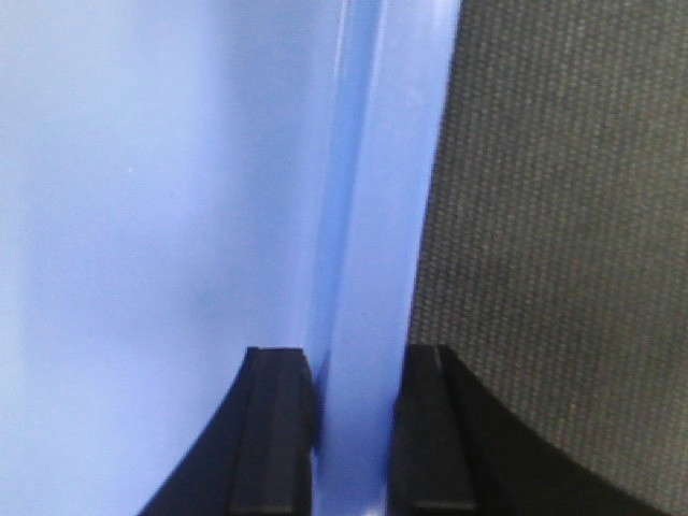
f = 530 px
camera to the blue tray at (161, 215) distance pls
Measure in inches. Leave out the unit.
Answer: 5.5
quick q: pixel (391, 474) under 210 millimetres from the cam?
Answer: yes
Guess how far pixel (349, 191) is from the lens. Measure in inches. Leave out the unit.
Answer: 3.8
